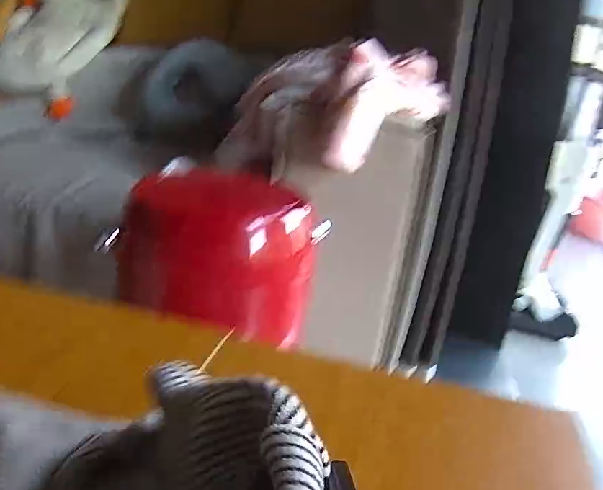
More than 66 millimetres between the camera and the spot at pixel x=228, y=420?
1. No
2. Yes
2
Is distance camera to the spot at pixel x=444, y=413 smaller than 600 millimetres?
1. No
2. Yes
2
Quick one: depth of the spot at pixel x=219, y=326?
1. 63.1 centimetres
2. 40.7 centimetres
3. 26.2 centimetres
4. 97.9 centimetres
1
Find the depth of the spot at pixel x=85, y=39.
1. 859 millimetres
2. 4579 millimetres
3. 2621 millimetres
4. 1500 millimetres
4
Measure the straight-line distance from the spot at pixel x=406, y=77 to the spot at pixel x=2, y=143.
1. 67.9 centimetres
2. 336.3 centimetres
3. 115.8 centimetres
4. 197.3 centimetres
3
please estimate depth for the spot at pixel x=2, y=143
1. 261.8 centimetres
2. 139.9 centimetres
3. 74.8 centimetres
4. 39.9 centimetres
2
